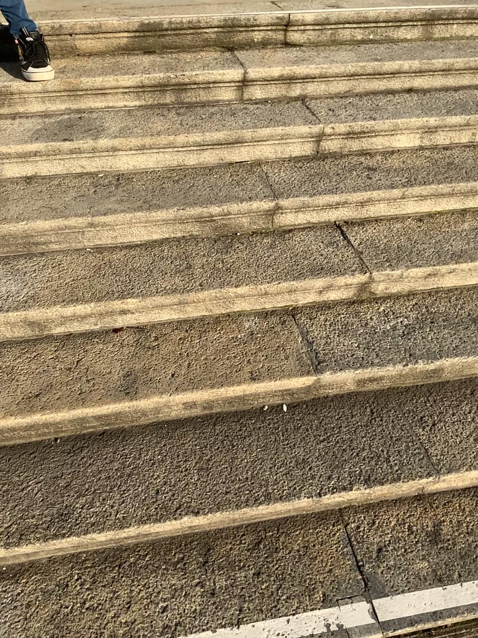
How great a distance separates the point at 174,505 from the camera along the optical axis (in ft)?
4.52

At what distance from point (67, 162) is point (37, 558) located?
132 centimetres

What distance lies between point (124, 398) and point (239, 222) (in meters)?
0.76

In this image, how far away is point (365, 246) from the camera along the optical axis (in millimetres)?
1879

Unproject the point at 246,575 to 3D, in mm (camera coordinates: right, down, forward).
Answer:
(22, 682, 1365)

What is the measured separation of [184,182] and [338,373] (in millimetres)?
925

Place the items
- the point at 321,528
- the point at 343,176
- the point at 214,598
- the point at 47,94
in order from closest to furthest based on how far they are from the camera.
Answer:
the point at 214,598 < the point at 321,528 < the point at 343,176 < the point at 47,94

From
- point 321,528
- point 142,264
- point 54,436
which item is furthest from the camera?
point 142,264

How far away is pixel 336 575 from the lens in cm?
136

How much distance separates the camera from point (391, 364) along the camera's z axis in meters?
1.63

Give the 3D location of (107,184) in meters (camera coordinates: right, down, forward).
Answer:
(-0.49, -0.47, 1.96)

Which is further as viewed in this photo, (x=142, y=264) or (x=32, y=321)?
(x=142, y=264)

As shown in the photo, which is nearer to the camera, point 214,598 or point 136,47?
point 214,598

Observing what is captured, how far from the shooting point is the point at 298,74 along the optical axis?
221 centimetres

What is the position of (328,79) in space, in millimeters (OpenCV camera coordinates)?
(384, -982, 2230)

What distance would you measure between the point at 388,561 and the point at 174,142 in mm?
1588

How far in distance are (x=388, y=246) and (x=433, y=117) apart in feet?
2.32

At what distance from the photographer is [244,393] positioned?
1.56m

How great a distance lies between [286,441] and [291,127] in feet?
4.03

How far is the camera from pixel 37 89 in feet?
7.14

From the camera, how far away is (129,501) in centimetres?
139

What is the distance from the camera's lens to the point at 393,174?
2.03 meters

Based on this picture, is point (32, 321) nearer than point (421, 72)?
Yes
